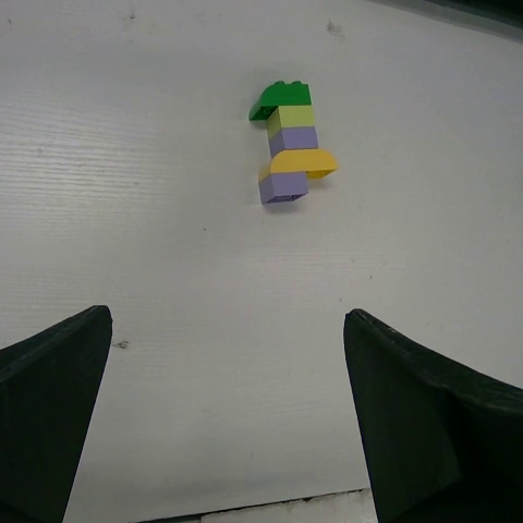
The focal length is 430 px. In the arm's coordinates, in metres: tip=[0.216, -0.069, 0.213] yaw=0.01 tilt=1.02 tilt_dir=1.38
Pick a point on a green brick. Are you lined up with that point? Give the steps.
Green brick: pixel (281, 93)
Where the gripper would land, going straight down: (157, 314)
Gap right in the picture ≈ 0.094 m
Gap up in the picture ≈ 0.184 m
Picture right, in the arm's axes = (cos(yaw), sin(yaw)) = (cos(0.01), sin(0.01)) = (1.000, 0.010)
Picture up, in the arm's axes = (-sin(yaw), cos(yaw)) = (-0.010, 1.000)
Move = gap right × picture right + gap up × picture up = 0.094 × (1.000, 0.010) + 0.184 × (-0.010, 1.000) = (0.092, 0.185) m
Goal = tip + move = (0.216, -0.069) + (0.092, 0.185) = (0.308, 0.116) m
Distance to move = √(0.092² + 0.185²) = 0.207 m
Lined up (within 0.02 m)? 0.207 ≥ 0.02, so no
